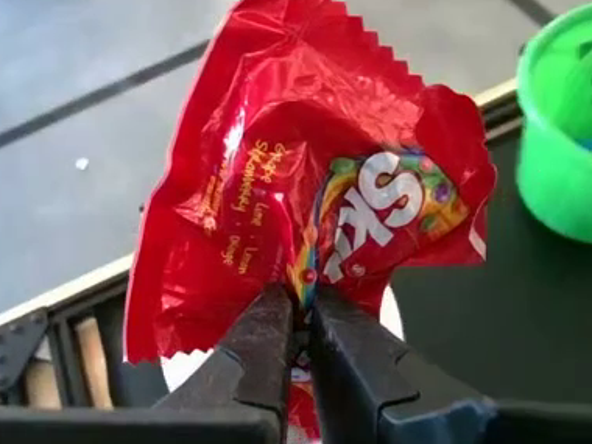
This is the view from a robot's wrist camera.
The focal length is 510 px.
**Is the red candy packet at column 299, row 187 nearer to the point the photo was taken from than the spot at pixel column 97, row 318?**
Yes.

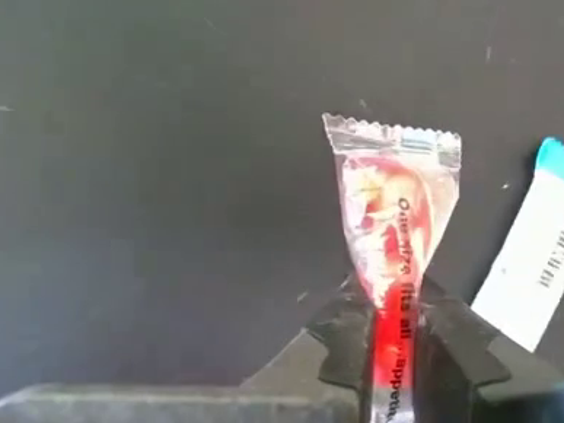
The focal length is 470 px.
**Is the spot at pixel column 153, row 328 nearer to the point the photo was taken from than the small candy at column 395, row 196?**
No.

